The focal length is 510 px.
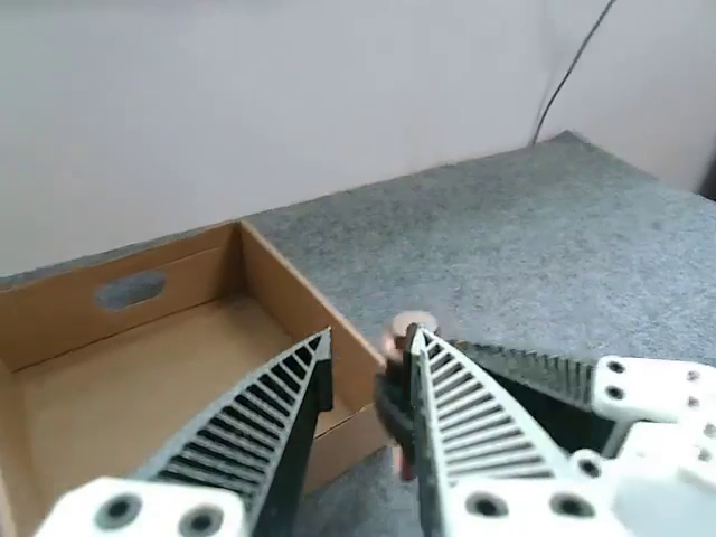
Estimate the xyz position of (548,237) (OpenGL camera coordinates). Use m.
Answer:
(0.197, 0.025, -0.502)

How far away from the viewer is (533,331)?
395 millimetres

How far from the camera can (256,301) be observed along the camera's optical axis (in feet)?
1.330

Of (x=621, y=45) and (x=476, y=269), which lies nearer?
(x=476, y=269)

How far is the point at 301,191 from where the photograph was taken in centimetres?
55.0

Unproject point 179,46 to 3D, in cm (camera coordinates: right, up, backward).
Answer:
(-13.4, 17.1, -40.1)

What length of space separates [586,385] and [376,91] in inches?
17.25

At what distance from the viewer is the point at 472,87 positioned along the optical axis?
59.1 centimetres

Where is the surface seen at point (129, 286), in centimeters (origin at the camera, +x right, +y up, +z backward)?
(-17.5, -1.9, -40.4)

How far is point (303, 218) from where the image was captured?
1.587 ft

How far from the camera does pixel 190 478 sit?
8.2 cm

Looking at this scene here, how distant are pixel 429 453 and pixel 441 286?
0.340 meters

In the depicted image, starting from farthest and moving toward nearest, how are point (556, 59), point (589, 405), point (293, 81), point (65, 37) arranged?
point (556, 59), point (293, 81), point (65, 37), point (589, 405)

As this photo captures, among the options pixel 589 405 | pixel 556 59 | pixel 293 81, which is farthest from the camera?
pixel 556 59

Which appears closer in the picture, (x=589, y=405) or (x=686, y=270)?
(x=589, y=405)

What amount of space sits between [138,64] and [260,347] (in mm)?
236

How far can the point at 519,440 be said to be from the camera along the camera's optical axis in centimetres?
8.7

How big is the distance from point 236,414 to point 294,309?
25.5cm

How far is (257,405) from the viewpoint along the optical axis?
9.9 cm

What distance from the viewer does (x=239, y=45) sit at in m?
0.427

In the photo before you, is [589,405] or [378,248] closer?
[589,405]

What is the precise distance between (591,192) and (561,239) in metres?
0.123

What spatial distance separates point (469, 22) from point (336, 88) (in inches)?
6.50
